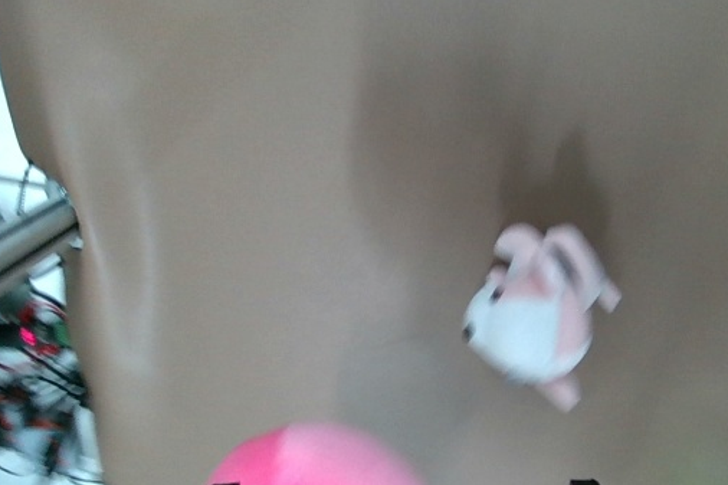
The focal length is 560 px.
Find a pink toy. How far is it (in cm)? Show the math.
Pixel: (530, 317)
Edges: (486, 283), (592, 329)
Span in the image = √((592 - 486)² + (329 - 283)²) = 116 px
Physical span ≈ 10.7 cm
Distance = focal length · physical span / span in the image = 560 · 10.7 / 116 = 51.7 cm
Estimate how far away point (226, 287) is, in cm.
65.7
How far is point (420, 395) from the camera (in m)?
0.723
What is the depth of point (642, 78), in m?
0.526
